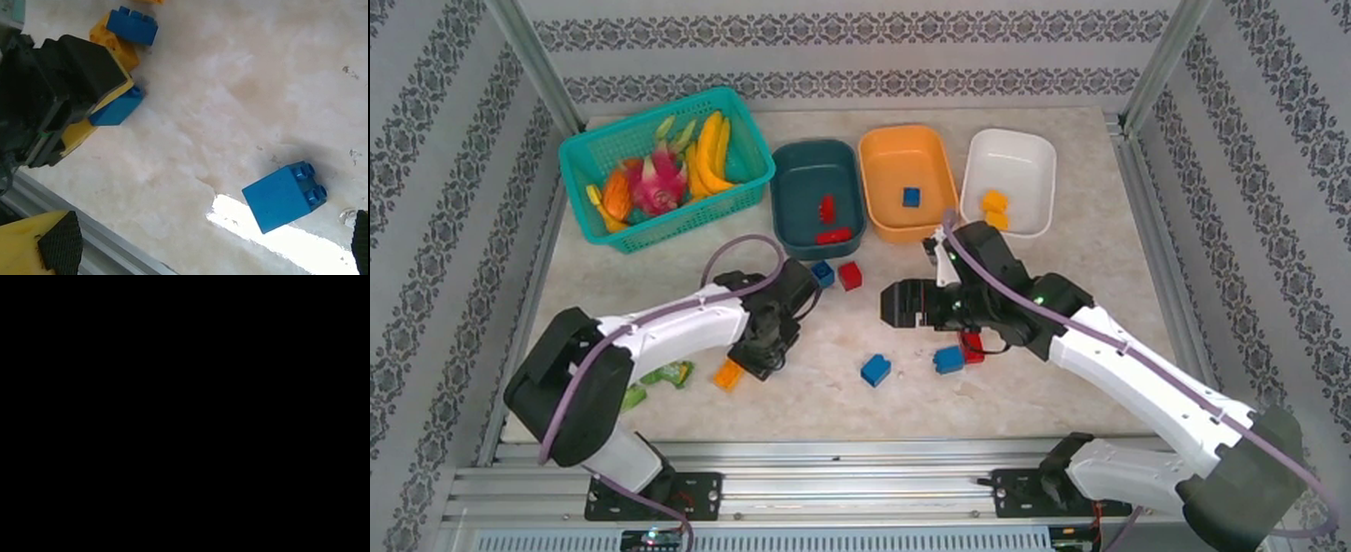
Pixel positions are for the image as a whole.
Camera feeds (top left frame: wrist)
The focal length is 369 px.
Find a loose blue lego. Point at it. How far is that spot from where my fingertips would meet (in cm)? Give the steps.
Where the fingertips would meet: pixel (218, 229), depth ~ 9.3 cm
Loose blue lego: pixel (283, 195), depth ~ 23.1 cm
Ahead = object depth - fingertip depth = 23.1 - 9.3 = 13.8 cm
Right of the fingertips ~ 4.2 cm
Down from the fingertips ~ 3.1 cm
Distance = sqrt(ahead**2 + right**2 + down**2) = sqrt(13.8**2 + 4.2**2 + 3.1**2) = 14.8 cm
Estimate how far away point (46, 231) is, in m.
0.08
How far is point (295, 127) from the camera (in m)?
0.26
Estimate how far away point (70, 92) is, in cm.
23.9
